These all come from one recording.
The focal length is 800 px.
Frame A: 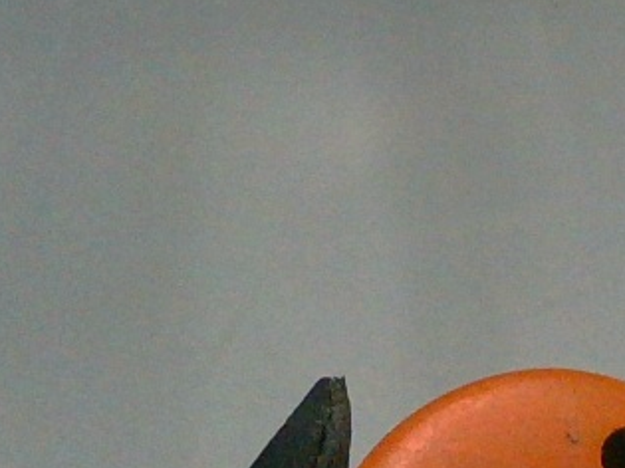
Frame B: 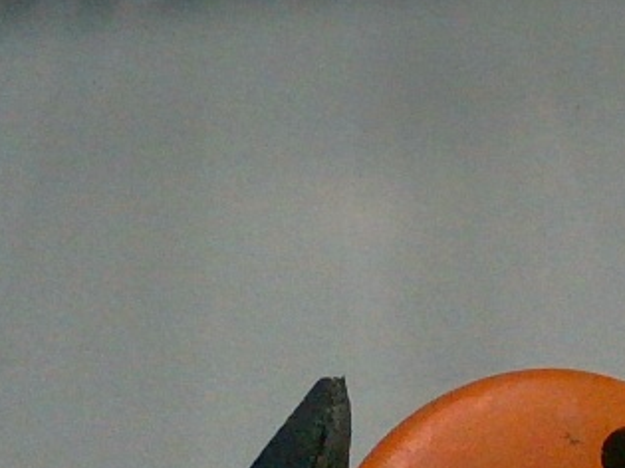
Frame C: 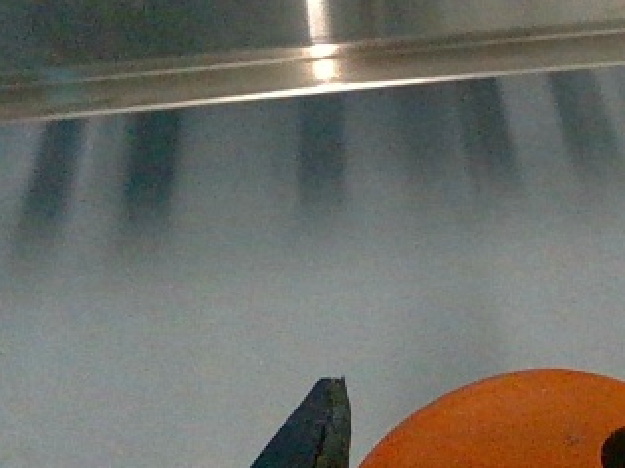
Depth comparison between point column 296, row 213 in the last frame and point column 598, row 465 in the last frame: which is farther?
point column 296, row 213 in the last frame
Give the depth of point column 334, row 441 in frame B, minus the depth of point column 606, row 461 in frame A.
0.032m
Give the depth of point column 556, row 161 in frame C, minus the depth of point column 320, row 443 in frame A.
0.700m
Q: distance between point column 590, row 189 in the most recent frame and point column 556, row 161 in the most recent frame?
approx. 0.047m
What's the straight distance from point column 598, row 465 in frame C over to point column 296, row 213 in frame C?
approx. 0.720m
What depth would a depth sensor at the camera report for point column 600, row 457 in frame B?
approx. 0.073m
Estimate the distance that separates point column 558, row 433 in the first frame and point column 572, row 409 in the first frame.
approx. 0.003m
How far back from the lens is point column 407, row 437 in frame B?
approx. 0.079m
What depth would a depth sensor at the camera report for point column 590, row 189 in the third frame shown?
approx. 0.755m
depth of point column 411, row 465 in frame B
approx. 0.077m
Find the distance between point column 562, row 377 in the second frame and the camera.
approx. 0.078m
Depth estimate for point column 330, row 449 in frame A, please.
approx. 0.084m
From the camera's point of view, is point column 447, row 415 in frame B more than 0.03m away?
yes
